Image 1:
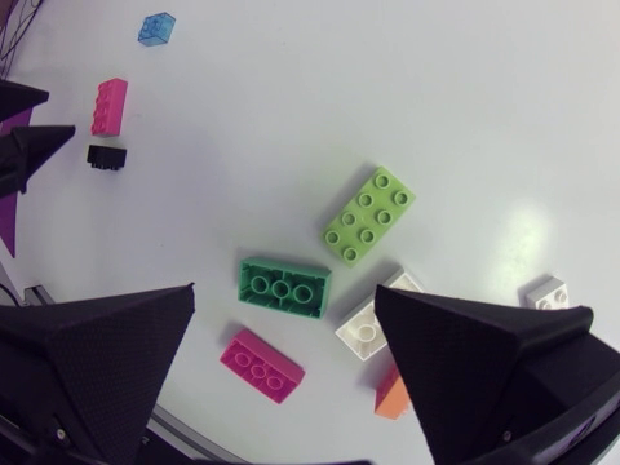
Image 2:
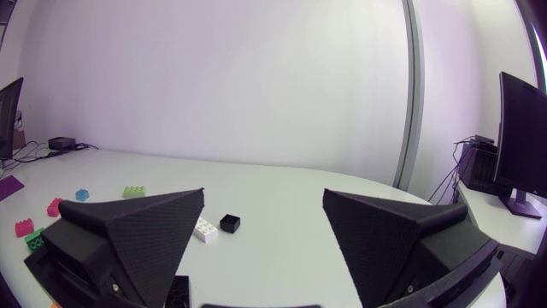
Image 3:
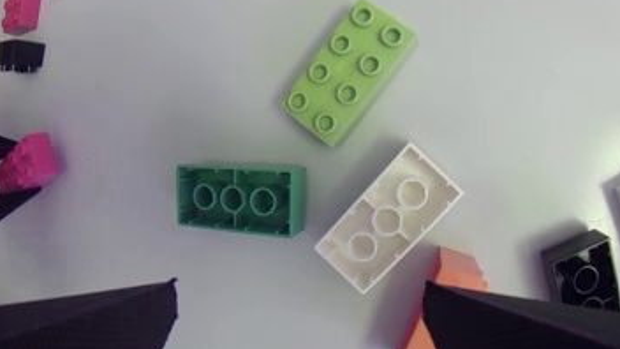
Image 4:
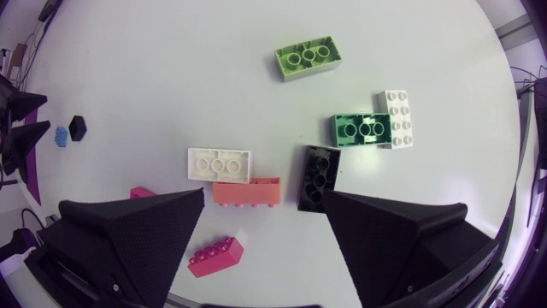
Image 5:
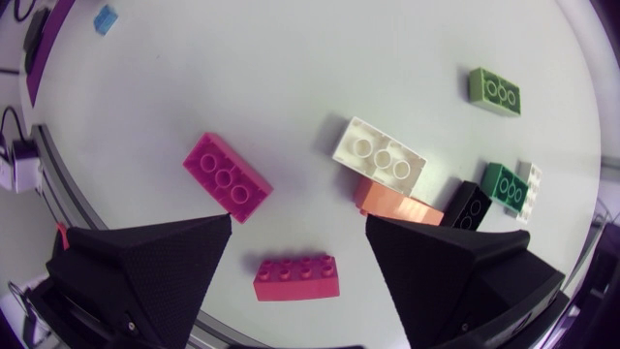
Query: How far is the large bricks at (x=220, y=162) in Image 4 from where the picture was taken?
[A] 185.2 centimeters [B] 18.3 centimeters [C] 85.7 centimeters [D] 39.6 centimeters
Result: B
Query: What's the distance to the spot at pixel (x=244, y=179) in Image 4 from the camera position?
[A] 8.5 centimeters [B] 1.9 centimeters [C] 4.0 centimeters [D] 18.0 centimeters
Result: D
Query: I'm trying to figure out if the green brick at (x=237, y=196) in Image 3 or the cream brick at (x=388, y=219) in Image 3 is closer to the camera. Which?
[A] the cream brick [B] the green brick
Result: A
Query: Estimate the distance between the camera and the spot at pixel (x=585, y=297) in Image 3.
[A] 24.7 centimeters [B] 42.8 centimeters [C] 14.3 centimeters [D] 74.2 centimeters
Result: C
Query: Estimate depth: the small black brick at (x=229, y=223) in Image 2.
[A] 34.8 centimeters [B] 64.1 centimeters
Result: A
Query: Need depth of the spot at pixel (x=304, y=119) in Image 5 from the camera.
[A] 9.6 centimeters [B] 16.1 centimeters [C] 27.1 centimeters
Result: B
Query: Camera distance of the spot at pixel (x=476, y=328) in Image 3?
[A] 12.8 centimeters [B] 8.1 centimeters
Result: B
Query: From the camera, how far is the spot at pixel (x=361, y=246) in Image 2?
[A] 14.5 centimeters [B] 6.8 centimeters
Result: B
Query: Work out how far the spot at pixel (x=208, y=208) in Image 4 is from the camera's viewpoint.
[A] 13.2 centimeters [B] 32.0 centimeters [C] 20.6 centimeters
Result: C
